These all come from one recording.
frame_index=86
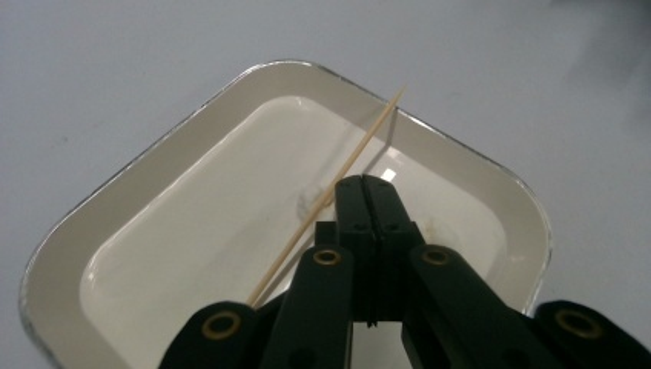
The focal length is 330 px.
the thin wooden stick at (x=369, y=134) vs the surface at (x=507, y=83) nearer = thin wooden stick at (x=369, y=134)
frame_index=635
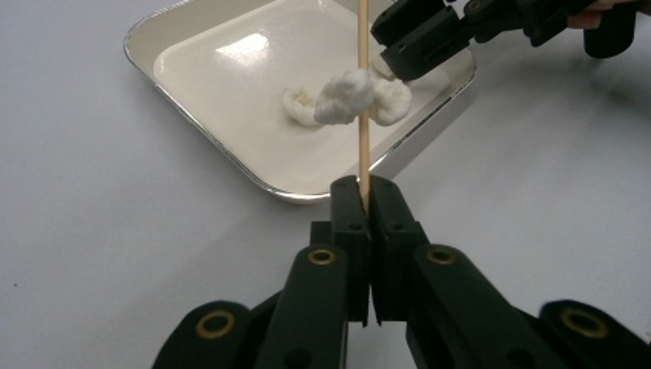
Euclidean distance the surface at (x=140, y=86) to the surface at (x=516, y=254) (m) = 0.204
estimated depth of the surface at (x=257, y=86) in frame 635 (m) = 0.183
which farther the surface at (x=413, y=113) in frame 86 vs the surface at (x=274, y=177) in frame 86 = surface at (x=413, y=113) in frame 86
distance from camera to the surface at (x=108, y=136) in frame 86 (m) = 0.164
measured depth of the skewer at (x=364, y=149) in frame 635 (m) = 0.089
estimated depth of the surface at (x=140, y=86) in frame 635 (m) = 0.178
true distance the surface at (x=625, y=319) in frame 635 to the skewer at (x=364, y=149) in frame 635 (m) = 0.135
